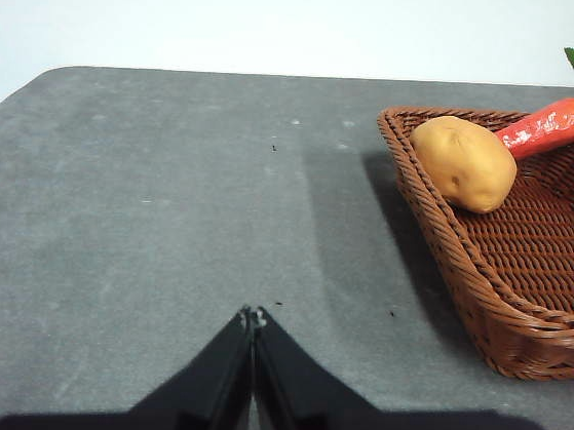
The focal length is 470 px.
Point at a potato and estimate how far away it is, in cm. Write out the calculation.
Pixel: (469, 165)
Endpoints: (439, 117), (496, 207)
Apparent size = sqrt((496 - 439)**2 + (207 - 117)**2) = 107 px
Real size ~ 8.5 cm
Depth = focal length * real size / apparent size = 470 * 8.5 / 107 = 37.3 cm
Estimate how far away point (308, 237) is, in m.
0.364
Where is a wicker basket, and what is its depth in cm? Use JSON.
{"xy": [504, 259], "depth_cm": 33.3}
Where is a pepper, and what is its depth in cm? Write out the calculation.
Pixel: (543, 130)
Endpoints: (533, 113), (546, 150)
Apparent size = sqrt((546 - 533)**2 + (150 - 113)**2) = 39 px
Real size ~ 3.4 cm
Depth = focal length * real size / apparent size = 470 * 3.4 / 39 = 41.0 cm
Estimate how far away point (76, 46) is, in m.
0.701
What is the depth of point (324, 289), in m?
0.314
